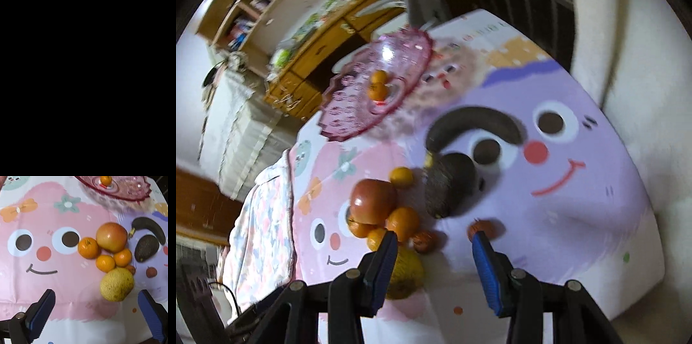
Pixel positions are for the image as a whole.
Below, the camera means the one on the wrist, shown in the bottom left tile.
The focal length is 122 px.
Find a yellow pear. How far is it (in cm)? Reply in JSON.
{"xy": [117, 284], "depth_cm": 21.0}
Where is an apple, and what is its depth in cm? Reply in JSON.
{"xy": [111, 236], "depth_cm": 22.8}
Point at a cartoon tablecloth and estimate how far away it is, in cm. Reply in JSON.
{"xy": [41, 275], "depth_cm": 23.3}
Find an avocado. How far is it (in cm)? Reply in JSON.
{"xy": [146, 248], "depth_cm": 27.3}
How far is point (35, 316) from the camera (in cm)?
7.3
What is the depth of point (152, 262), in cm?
32.0
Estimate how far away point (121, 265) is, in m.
0.257
